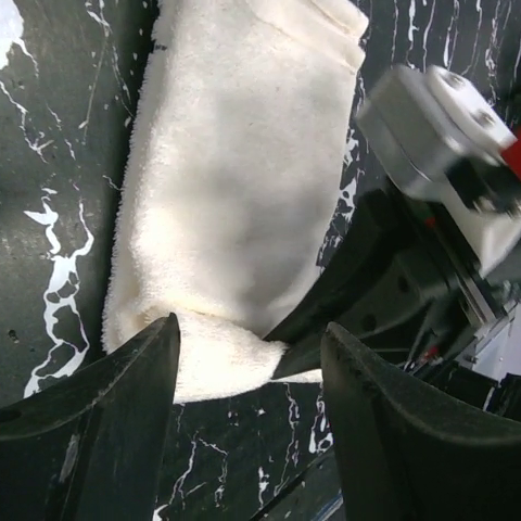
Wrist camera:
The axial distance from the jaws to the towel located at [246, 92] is 5.6 inches.
